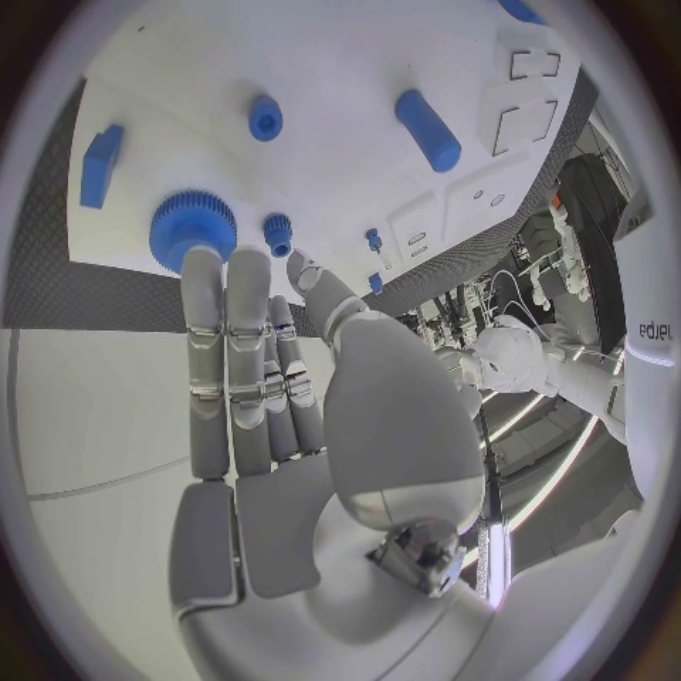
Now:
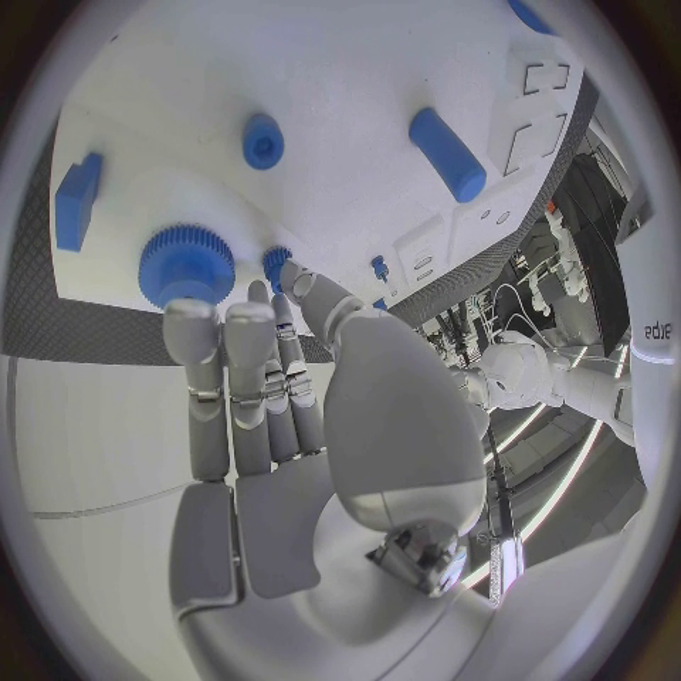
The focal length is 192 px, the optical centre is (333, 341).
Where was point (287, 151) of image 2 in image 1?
[285, 125]
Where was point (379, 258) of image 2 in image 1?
[373, 231]
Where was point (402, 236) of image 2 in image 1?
[395, 210]
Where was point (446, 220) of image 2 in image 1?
[438, 197]
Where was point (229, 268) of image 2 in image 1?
[232, 231]
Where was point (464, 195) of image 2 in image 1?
[440, 163]
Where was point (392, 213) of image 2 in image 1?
[384, 187]
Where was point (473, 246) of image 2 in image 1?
[467, 226]
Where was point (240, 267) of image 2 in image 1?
[242, 230]
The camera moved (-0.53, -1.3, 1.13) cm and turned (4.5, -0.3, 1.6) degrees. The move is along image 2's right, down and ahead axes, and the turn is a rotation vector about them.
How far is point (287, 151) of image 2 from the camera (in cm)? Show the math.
Same point in image 1: (285, 125)
Lens distortion: too large to triangulate
Depth by eye ≈ 6.6 cm
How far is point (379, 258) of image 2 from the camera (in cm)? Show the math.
Same point in image 1: (373, 231)
Lens distortion: too large to triangulate
Depth by eye ≈ 17.7 cm
